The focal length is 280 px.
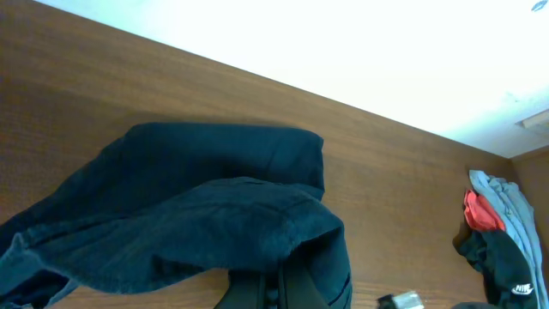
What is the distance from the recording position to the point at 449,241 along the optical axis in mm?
625

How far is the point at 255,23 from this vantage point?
466 millimetres

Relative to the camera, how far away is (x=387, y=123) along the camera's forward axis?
698mm

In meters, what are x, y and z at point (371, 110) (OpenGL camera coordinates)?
(0.235, 0.110, -0.677)

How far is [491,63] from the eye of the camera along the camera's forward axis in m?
0.537

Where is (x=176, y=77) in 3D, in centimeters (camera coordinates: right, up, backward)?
(-17.4, 13.7, -48.9)

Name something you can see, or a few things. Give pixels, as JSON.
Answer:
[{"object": "shorts", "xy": [215, 206]}]

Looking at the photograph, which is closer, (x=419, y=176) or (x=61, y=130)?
(x=61, y=130)

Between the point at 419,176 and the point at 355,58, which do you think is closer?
the point at 355,58

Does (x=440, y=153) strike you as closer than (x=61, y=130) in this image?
No

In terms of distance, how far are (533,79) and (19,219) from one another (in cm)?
89.3

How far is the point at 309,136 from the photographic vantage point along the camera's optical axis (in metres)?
0.545

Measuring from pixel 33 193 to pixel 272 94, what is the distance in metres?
0.408

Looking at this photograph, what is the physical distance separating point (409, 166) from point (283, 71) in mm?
379

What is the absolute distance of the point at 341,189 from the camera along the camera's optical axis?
549 millimetres

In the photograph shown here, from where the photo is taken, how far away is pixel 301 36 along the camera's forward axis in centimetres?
48.8

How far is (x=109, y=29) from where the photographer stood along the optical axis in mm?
470

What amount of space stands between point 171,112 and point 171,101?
20 millimetres
